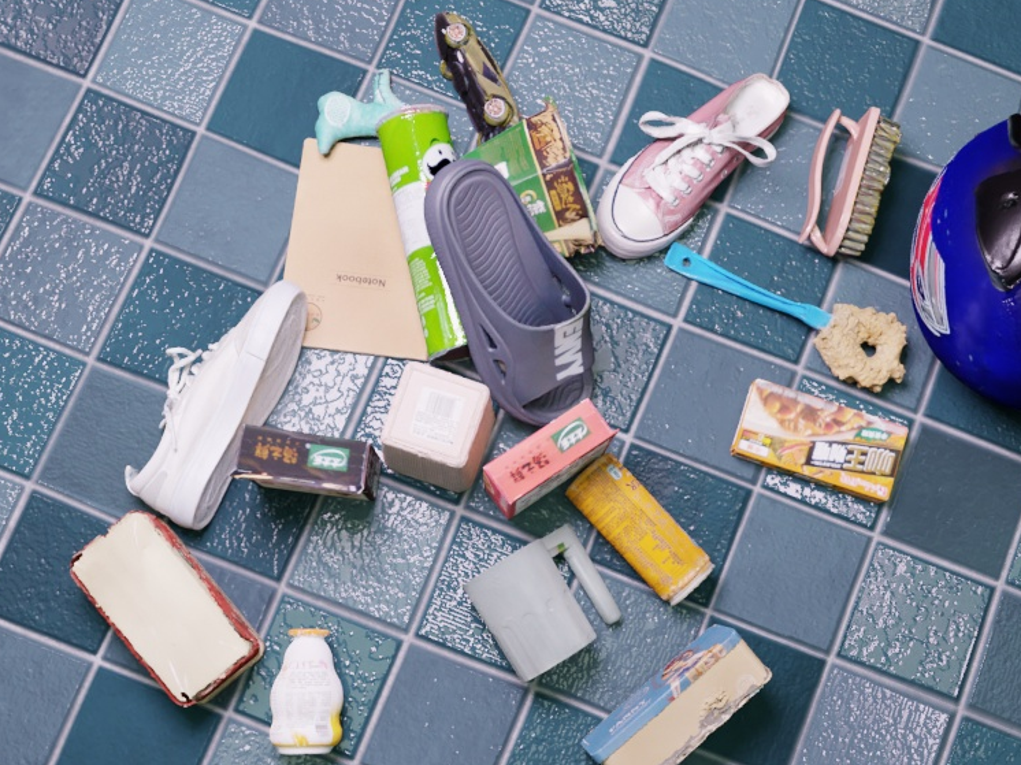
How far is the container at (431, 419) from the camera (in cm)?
113.3
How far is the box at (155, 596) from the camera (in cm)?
110.9
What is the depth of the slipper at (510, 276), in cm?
110.4
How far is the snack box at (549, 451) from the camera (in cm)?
112.5
